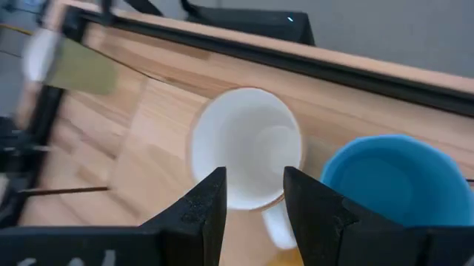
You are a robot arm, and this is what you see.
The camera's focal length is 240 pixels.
Which way would a fan aimed from the grey-white mug at (244, 140) at the blue mug at (392, 177) push the air, right or left as seen by the camera? Format: JSON -> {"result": "right"}
Should a centred tool travel away from or towards the left side of the frame to grab the blue mug at (392, 177)? Format: JSON -> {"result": "away from"}
